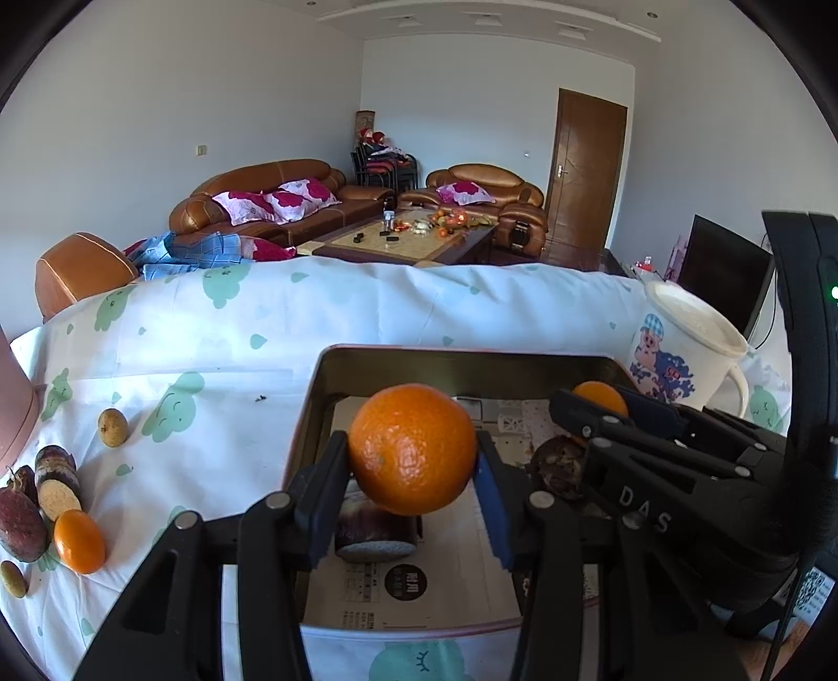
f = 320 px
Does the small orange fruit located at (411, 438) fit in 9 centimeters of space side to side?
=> Yes
